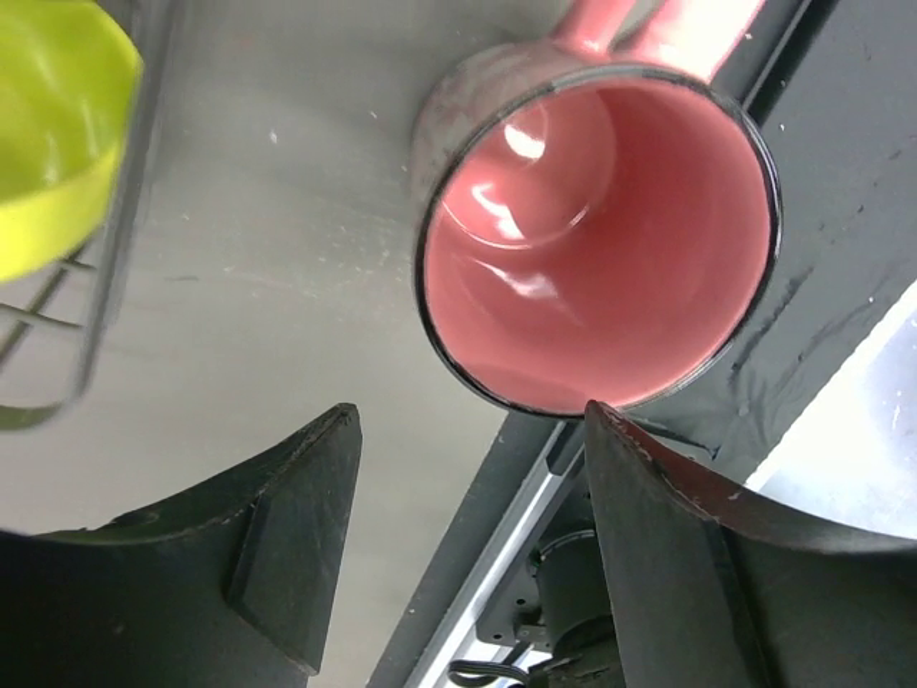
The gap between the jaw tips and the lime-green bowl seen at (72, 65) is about 15 centimeters.
